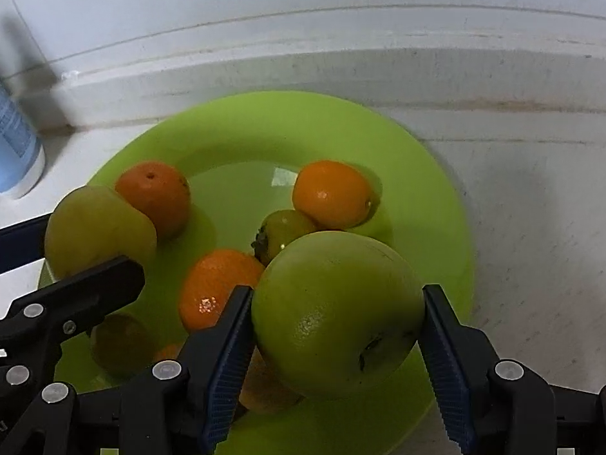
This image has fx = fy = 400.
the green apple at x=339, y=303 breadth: 4.5 cm
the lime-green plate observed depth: 22.2 cm
